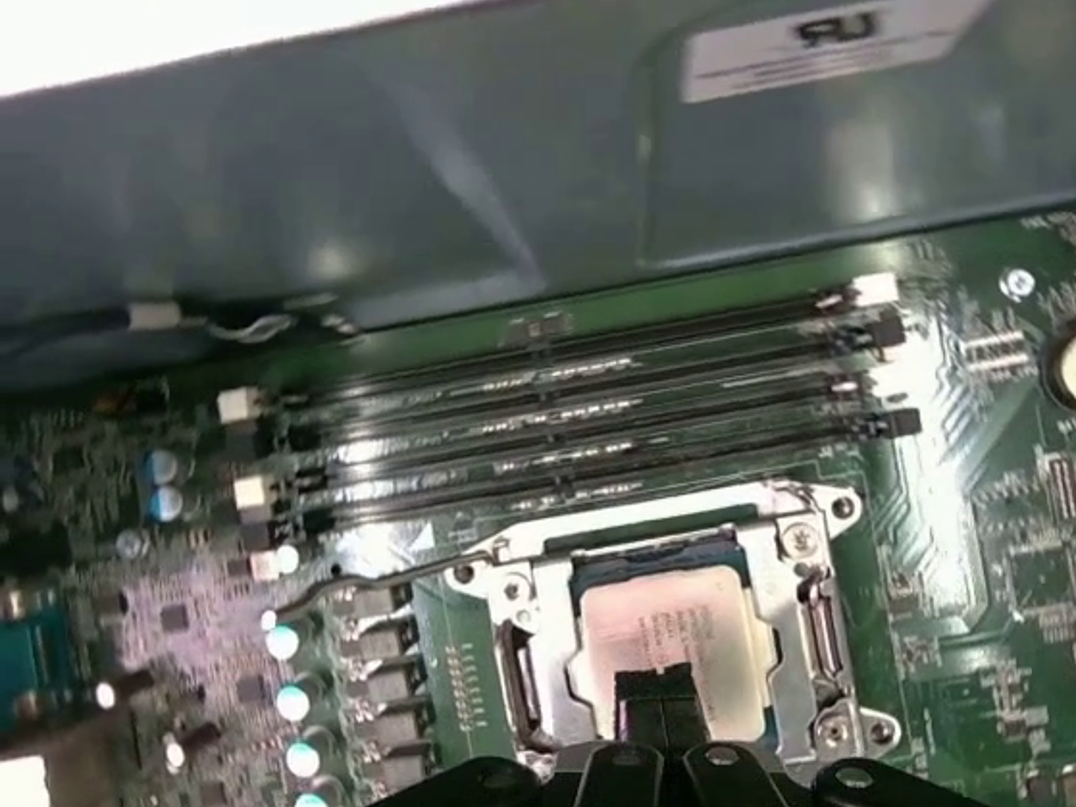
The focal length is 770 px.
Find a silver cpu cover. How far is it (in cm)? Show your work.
Pixel: (738, 599)
Edge pixels: (502, 679), (842, 620)
Span in the image = sqrt((842 - 502)^2 + (679 - 620)^2) = 345 px
Real span: about 8.2 cm
Distance = focal length * real span / span in the image = 770 * 8.2 / 345 = 18.3 cm
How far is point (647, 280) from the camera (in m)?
0.19
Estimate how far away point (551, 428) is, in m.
0.19
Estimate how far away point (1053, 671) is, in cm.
18.6
